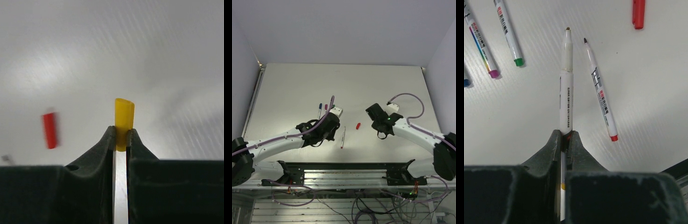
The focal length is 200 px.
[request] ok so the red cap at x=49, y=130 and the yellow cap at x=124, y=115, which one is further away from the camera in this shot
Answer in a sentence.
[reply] My answer is the red cap.
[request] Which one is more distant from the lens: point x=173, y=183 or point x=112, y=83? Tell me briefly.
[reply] Probably point x=112, y=83.
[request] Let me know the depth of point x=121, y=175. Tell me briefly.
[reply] Looks like 226mm.
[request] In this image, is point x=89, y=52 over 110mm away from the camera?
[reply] Yes.
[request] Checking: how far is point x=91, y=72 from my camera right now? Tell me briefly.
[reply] Roughly 208mm from the viewpoint.
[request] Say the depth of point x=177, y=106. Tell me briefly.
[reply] Maybe 194mm.
